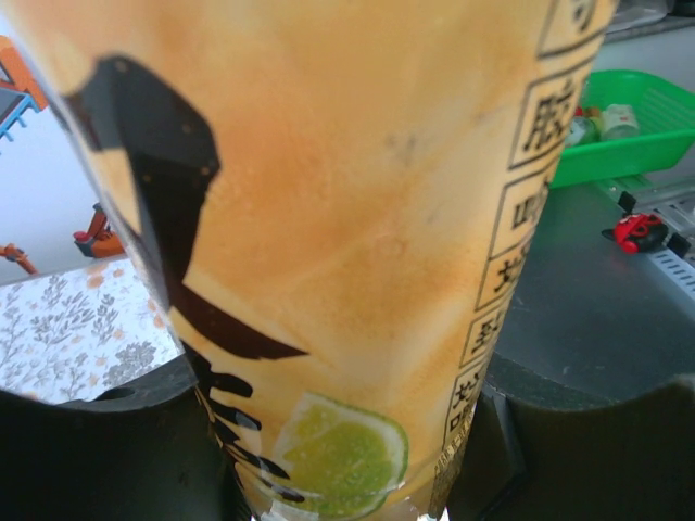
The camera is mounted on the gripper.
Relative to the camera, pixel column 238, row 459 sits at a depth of 83 millimeters.
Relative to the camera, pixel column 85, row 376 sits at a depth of 577 millimeters.
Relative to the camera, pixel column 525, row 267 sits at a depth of 637 millimeters.
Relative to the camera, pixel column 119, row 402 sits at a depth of 68 millimeters.
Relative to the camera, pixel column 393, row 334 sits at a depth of 58 millimeters.
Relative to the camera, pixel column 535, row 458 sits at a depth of 63 millimeters.
